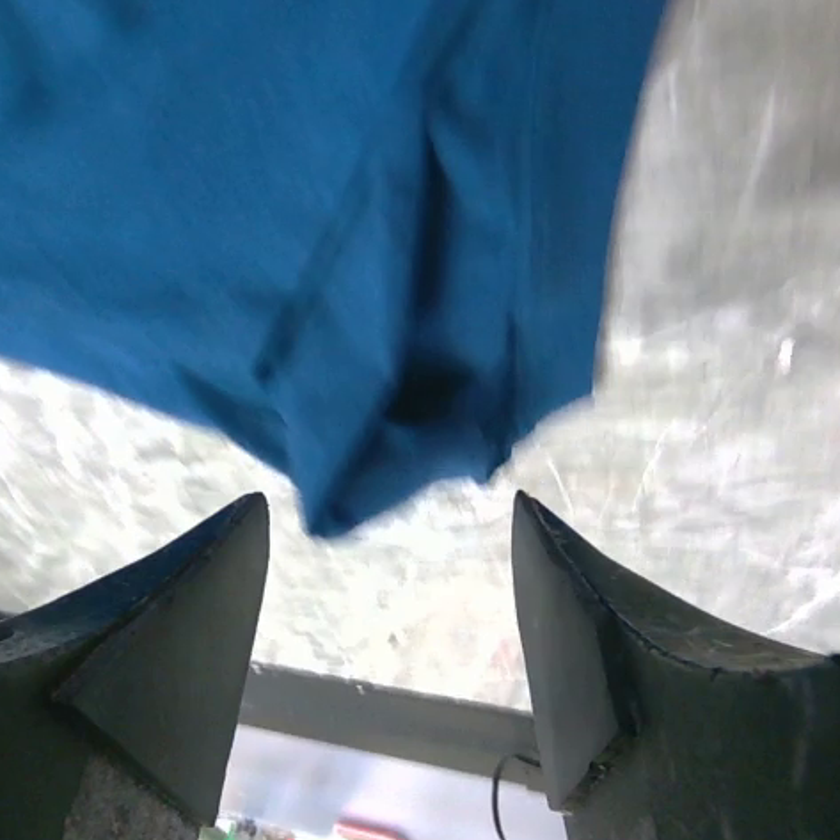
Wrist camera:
> How far is the fingertip position from the navy cloth located at x=309, y=226?
(a) 151 mm
(b) 92 mm
(c) 248 mm
(d) 406 mm
b
